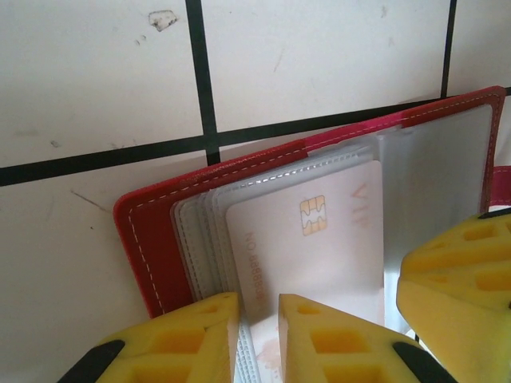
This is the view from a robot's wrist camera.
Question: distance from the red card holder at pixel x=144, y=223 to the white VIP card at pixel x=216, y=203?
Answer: It's about 0.019 meters.

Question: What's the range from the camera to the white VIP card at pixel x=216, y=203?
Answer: 0.082 meters, roughly.

